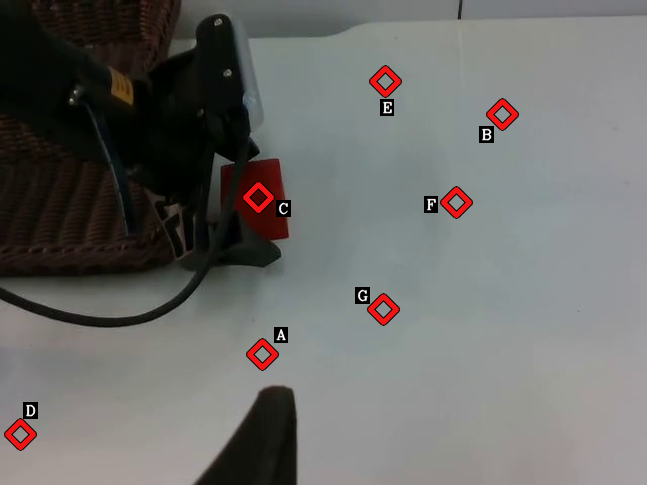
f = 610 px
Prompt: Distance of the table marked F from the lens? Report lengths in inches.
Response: 21.0 in

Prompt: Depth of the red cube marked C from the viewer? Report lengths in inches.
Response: 19.1 in

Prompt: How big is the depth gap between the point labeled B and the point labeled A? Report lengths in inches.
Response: 6.0 in

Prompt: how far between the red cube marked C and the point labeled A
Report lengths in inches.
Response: 4.9 in

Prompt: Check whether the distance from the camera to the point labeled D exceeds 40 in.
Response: No

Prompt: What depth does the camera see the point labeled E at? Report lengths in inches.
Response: 25.6 in

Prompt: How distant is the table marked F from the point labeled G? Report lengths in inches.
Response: 5.1 in

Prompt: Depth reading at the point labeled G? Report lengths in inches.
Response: 18.4 in

